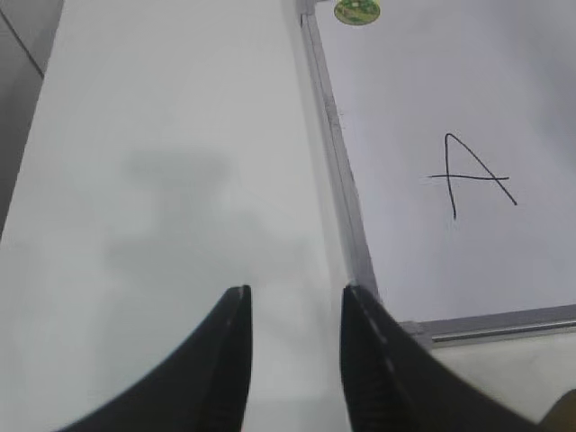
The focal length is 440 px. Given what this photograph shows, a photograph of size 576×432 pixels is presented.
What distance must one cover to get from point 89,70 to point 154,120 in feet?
0.390

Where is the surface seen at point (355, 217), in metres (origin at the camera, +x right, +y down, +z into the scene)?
(0.061, 0.015, 0.401)

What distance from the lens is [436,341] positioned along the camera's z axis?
34.2cm

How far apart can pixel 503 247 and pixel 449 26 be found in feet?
0.946

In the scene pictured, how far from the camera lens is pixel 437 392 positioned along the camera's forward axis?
2.80 inches

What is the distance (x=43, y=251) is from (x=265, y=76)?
0.948 feet

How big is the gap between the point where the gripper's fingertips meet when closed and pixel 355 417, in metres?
0.027

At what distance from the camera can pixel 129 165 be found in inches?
17.61

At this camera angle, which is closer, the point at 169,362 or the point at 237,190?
the point at 169,362

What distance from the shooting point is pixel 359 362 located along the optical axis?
0.095 metres

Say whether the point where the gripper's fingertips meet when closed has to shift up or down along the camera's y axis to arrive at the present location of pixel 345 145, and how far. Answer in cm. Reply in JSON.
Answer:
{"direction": "up", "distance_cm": 9.2}

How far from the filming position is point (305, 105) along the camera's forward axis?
0.477 m

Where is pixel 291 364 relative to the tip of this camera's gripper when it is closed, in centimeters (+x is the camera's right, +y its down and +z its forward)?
(0.0, 8.9, 21.9)

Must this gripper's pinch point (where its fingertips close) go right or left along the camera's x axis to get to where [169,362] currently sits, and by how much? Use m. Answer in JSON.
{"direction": "left", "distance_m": 0.024}

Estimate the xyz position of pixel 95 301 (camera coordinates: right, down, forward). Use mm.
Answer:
(-161, 84, 373)

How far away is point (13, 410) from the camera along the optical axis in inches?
13.01

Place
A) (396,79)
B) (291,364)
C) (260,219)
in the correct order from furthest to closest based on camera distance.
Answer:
(396,79)
(260,219)
(291,364)

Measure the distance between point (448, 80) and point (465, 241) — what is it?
194 millimetres

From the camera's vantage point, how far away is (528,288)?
0.359m

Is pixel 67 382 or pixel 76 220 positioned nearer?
pixel 67 382

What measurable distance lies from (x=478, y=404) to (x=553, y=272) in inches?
13.89

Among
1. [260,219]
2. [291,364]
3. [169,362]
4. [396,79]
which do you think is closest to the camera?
[169,362]

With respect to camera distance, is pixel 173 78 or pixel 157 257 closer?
pixel 157 257

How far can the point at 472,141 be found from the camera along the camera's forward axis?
0.439 meters

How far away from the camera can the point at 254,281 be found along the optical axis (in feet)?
1.233

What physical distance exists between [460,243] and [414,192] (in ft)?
0.202

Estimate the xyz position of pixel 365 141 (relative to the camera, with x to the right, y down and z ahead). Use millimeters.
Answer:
(78, -60, 446)
